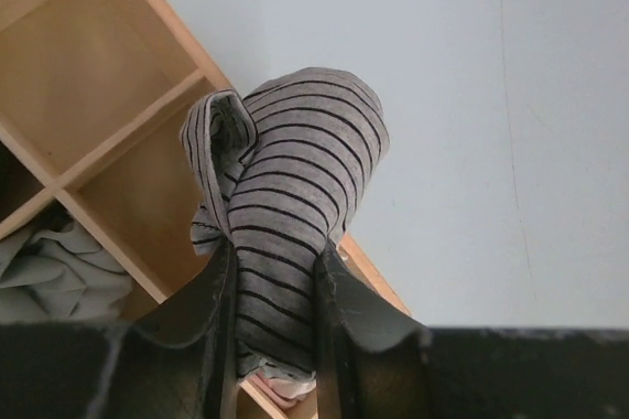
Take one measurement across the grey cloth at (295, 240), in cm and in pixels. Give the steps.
Actual size ~ 9.9 cm
Edges: (278, 78), (311, 378)
Size in the image = sqrt((311 - 278)**2 + (378 - 78)**2) = 302 px
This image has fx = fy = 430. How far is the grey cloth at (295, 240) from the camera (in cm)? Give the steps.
Distance from the camera = focal length * actual size / size in the image = 430 * 9.9 / 302 = 14.1 cm
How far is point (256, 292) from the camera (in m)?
0.117
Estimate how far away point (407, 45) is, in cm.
27.4
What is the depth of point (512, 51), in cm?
30.9
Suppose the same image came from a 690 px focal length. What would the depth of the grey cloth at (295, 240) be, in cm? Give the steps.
Distance from the camera = focal length * actual size / size in the image = 690 * 9.9 / 302 = 22.6 cm
